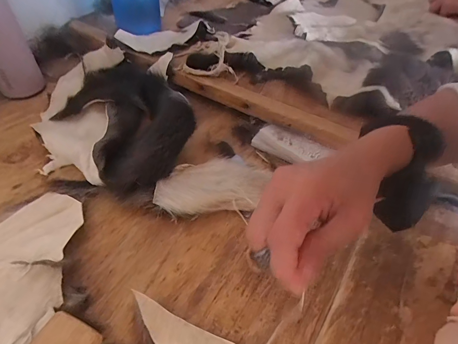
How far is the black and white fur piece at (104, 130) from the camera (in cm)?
41.9
